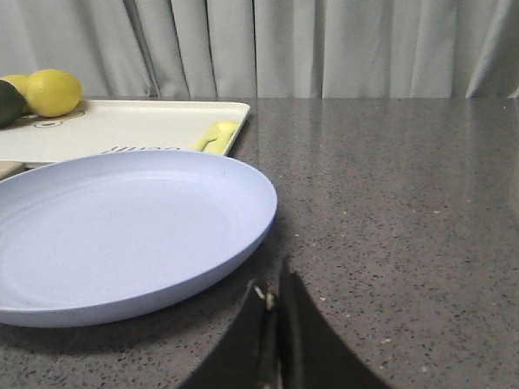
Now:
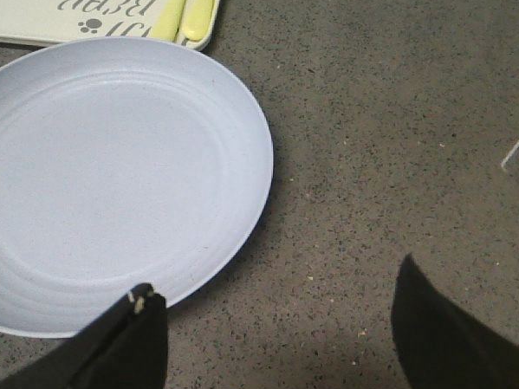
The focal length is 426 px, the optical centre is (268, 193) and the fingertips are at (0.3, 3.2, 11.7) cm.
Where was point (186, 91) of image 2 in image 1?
[201, 185]
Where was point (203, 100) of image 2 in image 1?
[215, 188]
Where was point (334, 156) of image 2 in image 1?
[335, 221]
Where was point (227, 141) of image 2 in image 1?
[235, 210]
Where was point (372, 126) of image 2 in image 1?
[368, 203]
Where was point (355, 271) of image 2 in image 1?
[370, 294]
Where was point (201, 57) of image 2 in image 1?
[215, 157]
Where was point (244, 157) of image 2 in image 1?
[251, 215]
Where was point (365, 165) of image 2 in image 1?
[366, 225]
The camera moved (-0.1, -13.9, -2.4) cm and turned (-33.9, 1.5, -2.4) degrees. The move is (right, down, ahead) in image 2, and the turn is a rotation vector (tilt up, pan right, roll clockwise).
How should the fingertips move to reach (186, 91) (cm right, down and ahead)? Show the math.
In image 1: (201, 185)
Lens distortion: small
With the camera's turn undone = (201, 185) rotated by (33.9, -1.5, 2.4) degrees = (180, -110)
Disparity in y = -110 − 91 = -201 px
Pixels from centre = -110 − 193 = -303 px
Depth = (focal length × move down − pixels from centre × move ahead) ÷ disparity = (426 × (-13.9) − (-303) × (-2.4)) ÷ (-201) = (-5921.4 − 727.2) ÷ (-201) = -6648.6 ÷ (-201) = 33.1 cm
Right of the camera = (x − centre x) × depth ÷ focal length = (186 − 268) × 33.1 ÷ 426 = -6.4 cm
Down from the camera = (y − centre y) × depth ÷ focal length = (91 − 193) × 33.1 ÷ 426 = -7.9 cm
Offset = (right, down, depth) − fingertips = (-6.4, -7.9, 33.1) − (0.3, 3.2, 11.7) = (-6.7, -11.1, 21.4) cm
Between the fingers? no
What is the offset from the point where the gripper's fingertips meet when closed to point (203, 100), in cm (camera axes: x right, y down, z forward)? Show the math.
In image 1: (215, 188)
Lens distortion: small
With the camera's turn undone = (215, 188) rotated by (33.9, -1.5, 2.4) degrees = (197, -105)
Disparity in y = -105 − 100 = -205 px
Pixels from centre = -105 − 193 = -298 px
Depth = (focal length × move down − pixels from centre × move ahead) ÷ disparity = (426 × (-13.9) − (-298) × (-2.4)) ÷ (-205) = (-5921.4 − 715.2) ÷ (-205) = -6636.6 ÷ (-205) = 32.4 cm
Right of the camera = (x − centre x) × depth ÷ focal length = (203 − 268) × 32.4 ÷ 426 = -4.9 cm
Down from the camera = (y − centre y) × depth ÷ focal length = (100 − 193) × 32.4 ÷ 426 = -7.1 cm
Offset = (right, down, depth) − fingertips = (-4.9, -7.1, 32.4) − (0.3, 3.2, 11.7) = (-5.2, -10.3, 20.7) cm
Between the fingers? no
